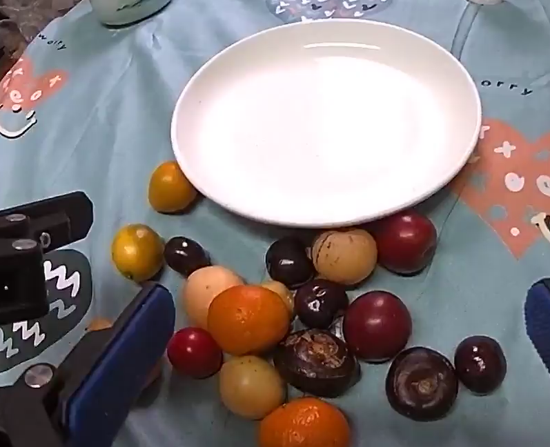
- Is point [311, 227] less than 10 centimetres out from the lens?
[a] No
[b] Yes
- [a] No
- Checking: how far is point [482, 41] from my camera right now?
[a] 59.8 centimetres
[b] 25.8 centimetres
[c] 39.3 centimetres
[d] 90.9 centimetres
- [c] 39.3 centimetres
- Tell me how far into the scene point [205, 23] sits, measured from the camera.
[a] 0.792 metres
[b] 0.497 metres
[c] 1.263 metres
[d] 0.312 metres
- [b] 0.497 metres
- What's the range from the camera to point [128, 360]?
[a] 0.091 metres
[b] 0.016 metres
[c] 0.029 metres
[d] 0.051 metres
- [a] 0.091 metres
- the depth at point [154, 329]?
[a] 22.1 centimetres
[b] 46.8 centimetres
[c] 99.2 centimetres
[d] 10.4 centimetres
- [d] 10.4 centimetres
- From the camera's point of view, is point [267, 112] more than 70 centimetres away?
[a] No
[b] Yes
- [a] No
